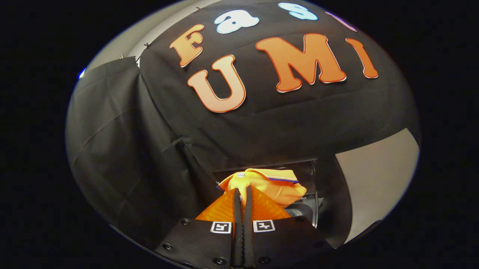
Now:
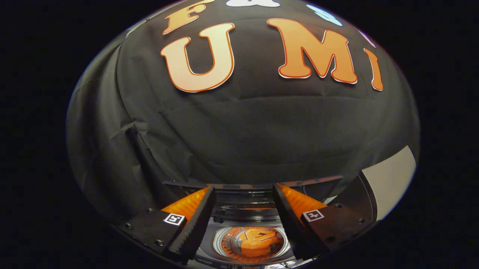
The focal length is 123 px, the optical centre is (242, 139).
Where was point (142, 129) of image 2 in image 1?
[187, 143]
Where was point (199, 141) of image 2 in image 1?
[233, 146]
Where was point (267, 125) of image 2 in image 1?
[280, 129]
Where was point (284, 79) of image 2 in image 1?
[282, 93]
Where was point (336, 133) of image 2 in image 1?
[339, 126]
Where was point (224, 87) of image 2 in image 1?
[243, 106]
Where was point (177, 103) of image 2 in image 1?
[212, 121]
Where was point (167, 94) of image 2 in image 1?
[202, 115]
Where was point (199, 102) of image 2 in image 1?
[228, 119]
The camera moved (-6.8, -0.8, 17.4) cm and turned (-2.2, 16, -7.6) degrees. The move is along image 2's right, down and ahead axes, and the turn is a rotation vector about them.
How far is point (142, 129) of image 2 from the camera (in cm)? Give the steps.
In image 1: (187, 143)
Lens distortion: too large to triangulate
Estimated depth ≈ 44.0 cm
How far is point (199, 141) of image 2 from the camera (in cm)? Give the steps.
In image 1: (233, 146)
Lens distortion: small
Corrected for the turn = (233, 146) rotated by (2.2, -16, 7.6) degrees = (196, 138)
Shift in x = 196 − 199 = -3 px, too small to triangulate
Estimated depth ≈ 56.5 cm
